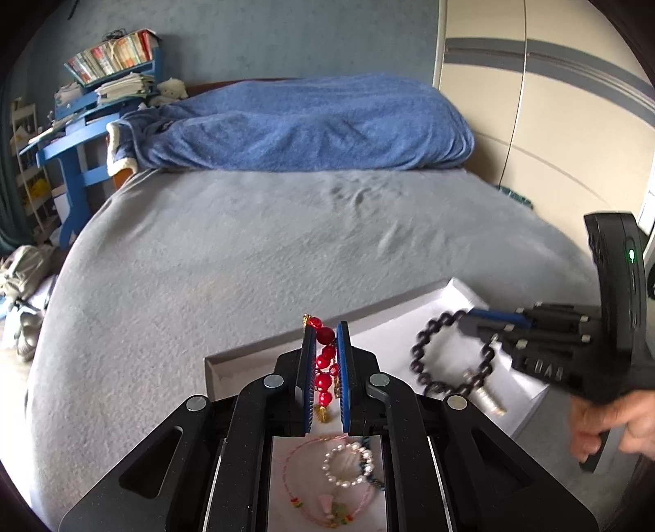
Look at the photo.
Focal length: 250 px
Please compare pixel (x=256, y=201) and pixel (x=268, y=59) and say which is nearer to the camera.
Pixel (x=256, y=201)
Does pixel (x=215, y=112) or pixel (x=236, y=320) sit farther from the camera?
Pixel (x=215, y=112)
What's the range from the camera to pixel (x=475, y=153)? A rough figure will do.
About 1334 mm
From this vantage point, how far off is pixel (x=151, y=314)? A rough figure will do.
About 253 mm
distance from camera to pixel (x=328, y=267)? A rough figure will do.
About 354 mm
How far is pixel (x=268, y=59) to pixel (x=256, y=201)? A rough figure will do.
About 1260 mm
